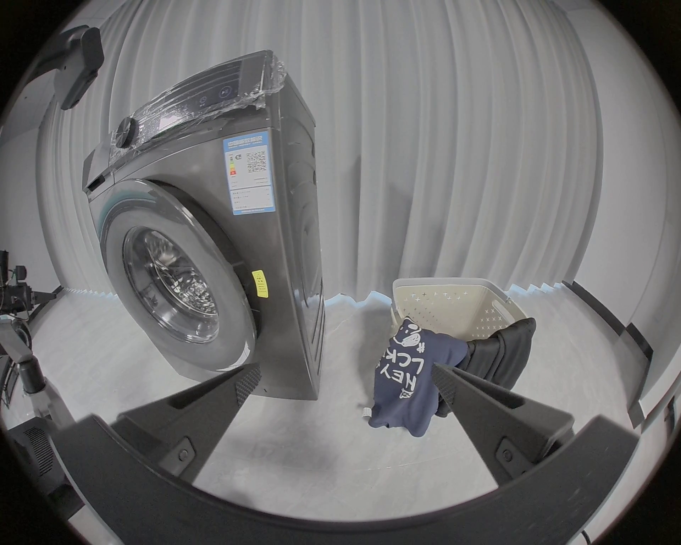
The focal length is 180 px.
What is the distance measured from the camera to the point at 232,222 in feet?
0.83

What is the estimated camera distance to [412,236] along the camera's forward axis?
2.661 ft

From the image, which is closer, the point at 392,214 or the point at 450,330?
the point at 450,330

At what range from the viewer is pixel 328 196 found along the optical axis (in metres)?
0.78

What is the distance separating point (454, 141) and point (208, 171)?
0.88 metres

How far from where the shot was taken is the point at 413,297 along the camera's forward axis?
0.59 m

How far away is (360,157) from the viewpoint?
65.5 centimetres

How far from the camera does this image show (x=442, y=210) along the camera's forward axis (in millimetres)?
769

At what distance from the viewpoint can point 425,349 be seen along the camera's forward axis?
33.3cm

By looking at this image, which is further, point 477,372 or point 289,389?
point 289,389

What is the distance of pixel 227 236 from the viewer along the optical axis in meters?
0.26

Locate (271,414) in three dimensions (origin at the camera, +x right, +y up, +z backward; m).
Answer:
(-0.230, -0.471, -0.497)

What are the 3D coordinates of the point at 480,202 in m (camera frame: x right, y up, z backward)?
(0.678, 0.340, -0.738)

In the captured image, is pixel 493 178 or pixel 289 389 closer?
pixel 289 389

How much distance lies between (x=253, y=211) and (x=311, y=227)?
240 millimetres

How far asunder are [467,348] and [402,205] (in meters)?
0.64

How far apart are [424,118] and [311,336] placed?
35.08 inches

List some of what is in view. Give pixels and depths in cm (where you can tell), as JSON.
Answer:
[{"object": "laundry basket", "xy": [454, 305], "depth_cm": 59.8}, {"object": "black garment", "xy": [508, 349]}, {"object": "navy printed shirt", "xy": [409, 376], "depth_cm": 35.2}]
